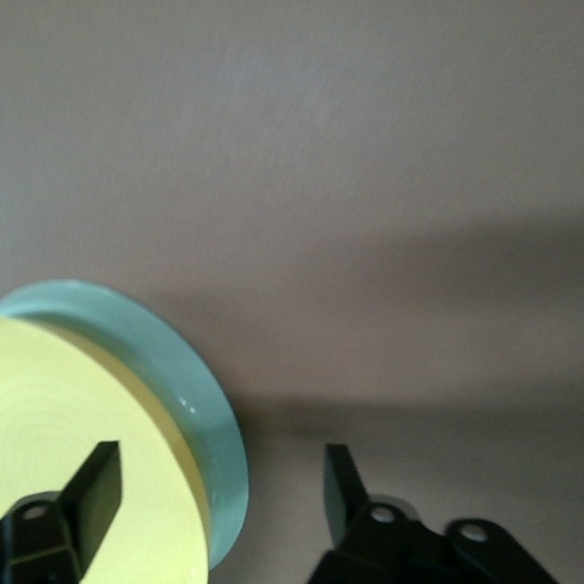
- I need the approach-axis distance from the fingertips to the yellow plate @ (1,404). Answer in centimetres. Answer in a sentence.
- Projected onto the approach axis, the distance from the fingertips to the yellow plate comes to 9.4 centimeters.
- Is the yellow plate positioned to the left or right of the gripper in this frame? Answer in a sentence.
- Compared with the jaws, the yellow plate is off to the left.
